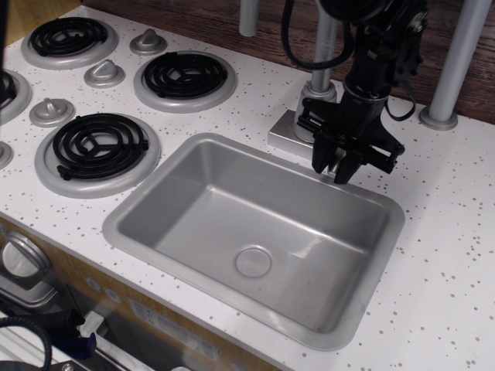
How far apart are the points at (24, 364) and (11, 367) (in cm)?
0.7
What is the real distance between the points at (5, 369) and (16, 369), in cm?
0.7
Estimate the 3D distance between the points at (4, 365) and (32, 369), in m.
0.016
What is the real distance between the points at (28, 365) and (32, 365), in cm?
0.2
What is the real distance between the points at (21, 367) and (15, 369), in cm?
0.3
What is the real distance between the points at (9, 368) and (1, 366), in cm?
0.5
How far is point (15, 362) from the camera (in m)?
0.260
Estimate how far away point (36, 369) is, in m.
0.257
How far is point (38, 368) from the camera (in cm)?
25.8
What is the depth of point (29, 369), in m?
0.257
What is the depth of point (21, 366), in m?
0.259
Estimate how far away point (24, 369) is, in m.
0.258
